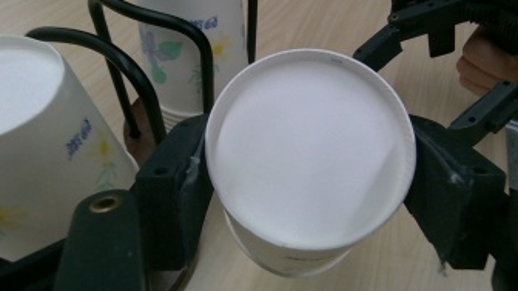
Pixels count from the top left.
What would you say the width of the white cup at (310, 143) is? approx. 5.3 cm
what is distance of the white cup at (310, 143) to the camera approx. 8.6 cm
